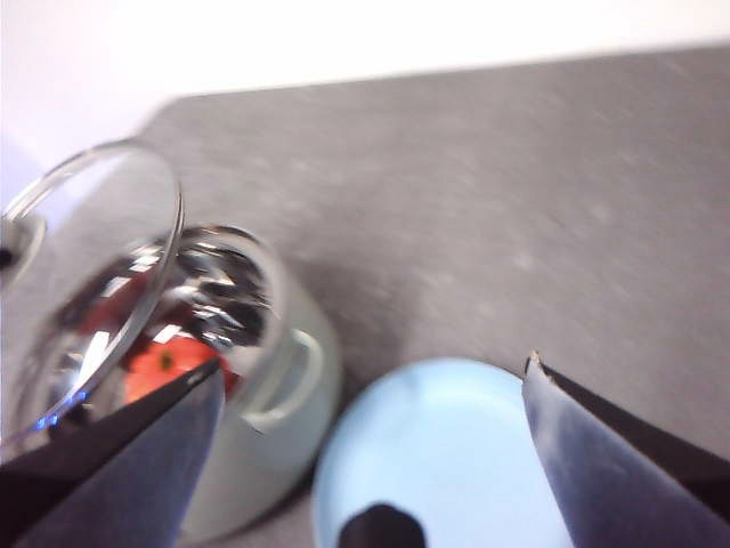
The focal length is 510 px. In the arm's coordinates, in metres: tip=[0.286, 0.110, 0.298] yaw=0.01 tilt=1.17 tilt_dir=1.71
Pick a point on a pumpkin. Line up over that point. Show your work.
Pumpkin: pixel (167, 364)
Going straight down, the gripper lands: below the image
Offset right in the image ≈ -0.224 m
Offset up in the image ≈ 0.164 m
Image right, in the arm's axes = (cos(yaw), sin(yaw)) = (cos(0.01), sin(0.01)) = (1.000, 0.010)
Image up, in the arm's axes = (-sin(yaw), cos(yaw)) = (-0.010, 1.000)
Move = offset right × image right + offset up × image up = -0.224 × (1.000, 0.010) + 0.164 × (-0.010, 1.000) = (-0.226, 0.162) m
Goal = tip + move = (0.286, 0.110) + (-0.226, 0.162) = (0.060, 0.272) m
Length of the move = √((-0.226)² + 0.162²) = 0.278 m
Lined up before moving (within 0.02 m)? 0.278 ≥ 0.02, so no
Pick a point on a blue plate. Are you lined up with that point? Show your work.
Blue plate: pixel (440, 457)
Going straight down, the gripper lands: below the image
Offset right in the image ≈ -0.024 m
Offset up in the image ≈ 0.106 m
Image right, in the arm's axes = (cos(yaw), sin(yaw)) = (cos(0.01), sin(0.01)) = (1.000, 0.010)
Image up, in the arm's axes = (-sin(yaw), cos(yaw)) = (-0.010, 1.000)
Move = offset right × image right + offset up × image up = -0.024 × (1.000, 0.010) + 0.106 × (-0.010, 1.000) = (-0.025, 0.106) m
Goal = tip + move = (0.286, 0.110) + (-0.025, 0.106) = (0.261, 0.216) m
Length of the move = √((-0.025)² + 0.106²) = 0.109 m
Lined up (within 0.02 m)? 0.109 ≥ 0.02, so no
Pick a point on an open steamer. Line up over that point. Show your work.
Open steamer: pixel (268, 377)
Going straight down, the gripper lands: below the image
Offset right in the image ≈ -0.122 m
Offset up in the image ≈ 0.123 m
Image right, in the arm's axes = (cos(yaw), sin(yaw)) = (cos(0.01), sin(0.01)) = (1.000, 0.010)
Image up, in the arm's axes = (-sin(yaw), cos(yaw)) = (-0.010, 1.000)
Move = offset right × image right + offset up × image up = -0.122 × (1.000, 0.010) + 0.123 × (-0.010, 1.000) = (-0.123, 0.122) m
Goal = tip + move = (0.286, 0.110) + (-0.123, 0.122) = (0.163, 0.232) m
Length of the move = √((-0.123)² + 0.122²) = 0.173 m
Lined up before moving (within 0.02 m)? 0.173 ≥ 0.02, so no
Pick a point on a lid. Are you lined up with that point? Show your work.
Lid: pixel (90, 275)
Going straight down, the gripper lands: below the image
Offset right in the image ≈ -0.304 m
Offset up in the image ≈ 0.247 m
Image right, in the arm's axes = (cos(yaw), sin(yaw)) = (cos(0.01), sin(0.01)) = (1.000, 0.010)
Image up, in the arm's axes = (-sin(yaw), cos(yaw)) = (-0.010, 1.000)
Move = offset right × image right + offset up × image up = -0.304 × (1.000, 0.010) + 0.247 × (-0.010, 1.000) = (-0.306, 0.244) m
Goal = tip + move = (0.286, 0.110) + (-0.306, 0.244) = (-0.020, 0.354) m
Length of the move = √((-0.306)² + 0.244²) = 0.391 m
Lined up (within 0.02 m)? 0.391 ≥ 0.02, so no
